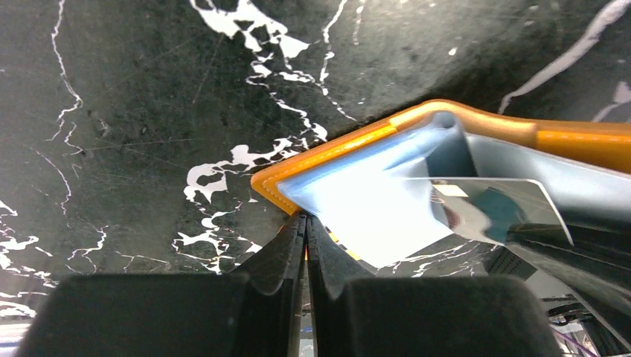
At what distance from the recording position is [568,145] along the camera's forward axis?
0.09 metres

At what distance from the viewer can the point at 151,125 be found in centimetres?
9.8

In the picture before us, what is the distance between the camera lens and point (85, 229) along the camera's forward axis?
0.475ft

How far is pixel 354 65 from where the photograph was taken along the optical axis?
8.8 cm

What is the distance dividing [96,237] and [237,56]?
124 millimetres

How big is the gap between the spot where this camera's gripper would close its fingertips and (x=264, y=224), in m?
0.02

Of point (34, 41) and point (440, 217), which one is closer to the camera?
point (34, 41)

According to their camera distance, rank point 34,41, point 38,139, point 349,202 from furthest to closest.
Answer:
point 349,202, point 38,139, point 34,41

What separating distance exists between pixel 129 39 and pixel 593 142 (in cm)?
12.3

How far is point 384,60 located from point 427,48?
12mm

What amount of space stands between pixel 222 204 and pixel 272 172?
0.03m

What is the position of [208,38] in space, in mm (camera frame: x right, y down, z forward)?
(-24, -35, 77)

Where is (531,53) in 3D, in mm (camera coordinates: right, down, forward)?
(63, -36, 90)

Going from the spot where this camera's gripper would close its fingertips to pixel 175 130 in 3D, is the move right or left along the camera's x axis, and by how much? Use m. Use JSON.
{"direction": "left", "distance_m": 0.040}

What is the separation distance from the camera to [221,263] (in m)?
0.19

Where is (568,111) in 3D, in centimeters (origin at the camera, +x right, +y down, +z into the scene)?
(9.2, -2.5, 11.2)

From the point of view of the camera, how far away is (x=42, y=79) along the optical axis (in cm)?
8.1

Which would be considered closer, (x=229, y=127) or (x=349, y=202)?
(x=229, y=127)

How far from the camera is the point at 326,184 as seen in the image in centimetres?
12.0

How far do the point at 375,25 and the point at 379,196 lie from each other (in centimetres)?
6.8

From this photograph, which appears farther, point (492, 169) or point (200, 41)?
point (492, 169)

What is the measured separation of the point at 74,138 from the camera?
0.10 meters

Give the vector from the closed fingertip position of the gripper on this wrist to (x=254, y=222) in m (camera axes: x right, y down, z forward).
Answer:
(-0.024, 0.002, 0.006)

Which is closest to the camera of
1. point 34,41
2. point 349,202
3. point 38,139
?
point 34,41

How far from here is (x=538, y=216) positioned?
115 millimetres

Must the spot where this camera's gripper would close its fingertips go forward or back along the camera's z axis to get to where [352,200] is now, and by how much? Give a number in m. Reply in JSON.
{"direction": "back", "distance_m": 0.019}

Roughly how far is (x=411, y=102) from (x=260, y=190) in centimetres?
6.5
